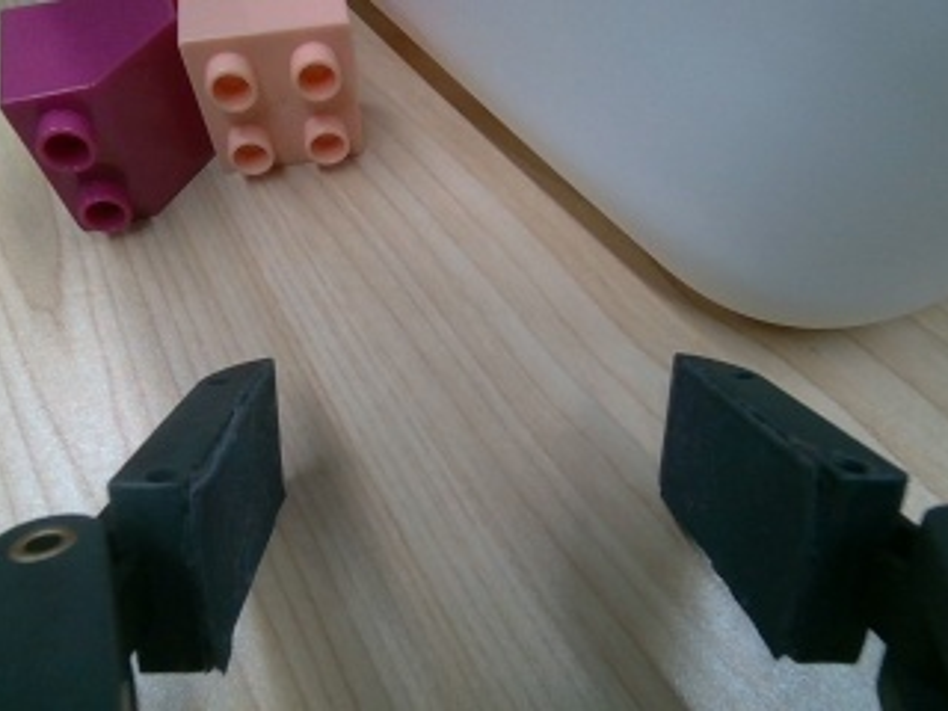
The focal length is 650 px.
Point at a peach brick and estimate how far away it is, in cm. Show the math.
Location: (268, 75)
Edge pixels: (192, 91), (354, 75)
Span in pixels = √((354 - 192)² + (91 - 75)²) = 163 px
Physical span ≈ 3.1 cm
Distance from the camera = focal length · physical span / span in pixels = 650 · 3.1 / 163 = 12.4 cm
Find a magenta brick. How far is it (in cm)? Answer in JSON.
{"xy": [96, 119], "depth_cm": 11.5}
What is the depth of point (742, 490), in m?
0.072
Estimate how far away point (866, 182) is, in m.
0.085
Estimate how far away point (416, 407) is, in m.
0.114
